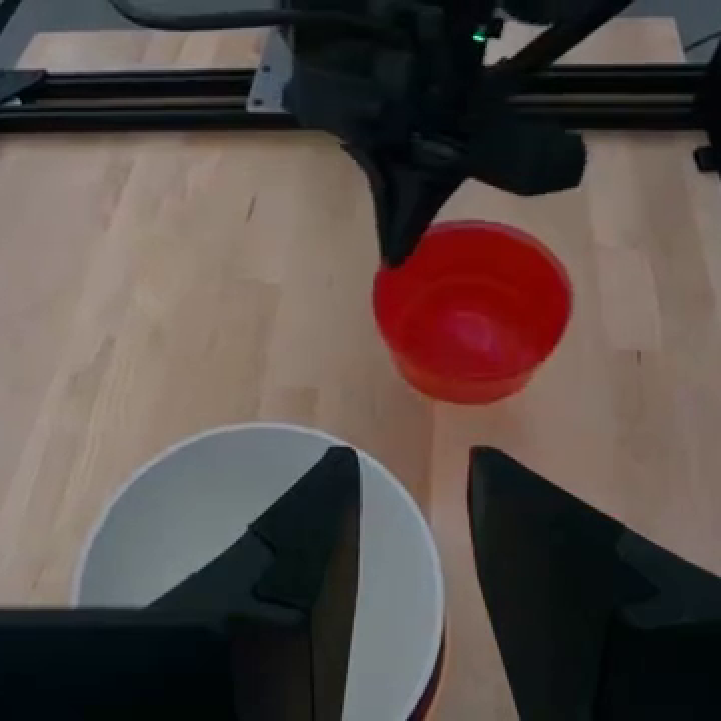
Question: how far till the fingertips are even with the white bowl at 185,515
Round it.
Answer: 17 centimeters

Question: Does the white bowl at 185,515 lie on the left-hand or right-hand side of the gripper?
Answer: Left

